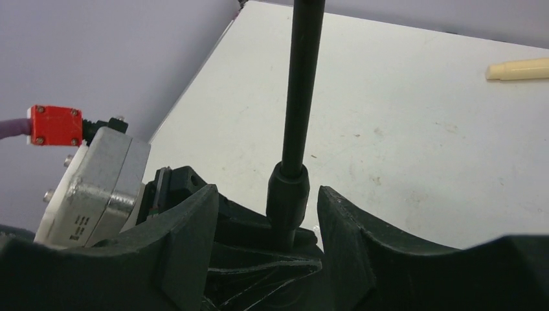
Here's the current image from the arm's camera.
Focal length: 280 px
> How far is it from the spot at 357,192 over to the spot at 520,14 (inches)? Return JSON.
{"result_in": 16.4}
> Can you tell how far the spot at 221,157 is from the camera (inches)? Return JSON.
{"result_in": 24.5}
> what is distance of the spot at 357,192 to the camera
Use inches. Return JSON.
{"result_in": 19.8}
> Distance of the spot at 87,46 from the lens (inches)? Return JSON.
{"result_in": 21.8}
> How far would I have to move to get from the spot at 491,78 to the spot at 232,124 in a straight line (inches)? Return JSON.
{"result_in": 20.1}
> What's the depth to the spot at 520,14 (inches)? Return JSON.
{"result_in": 19.0}
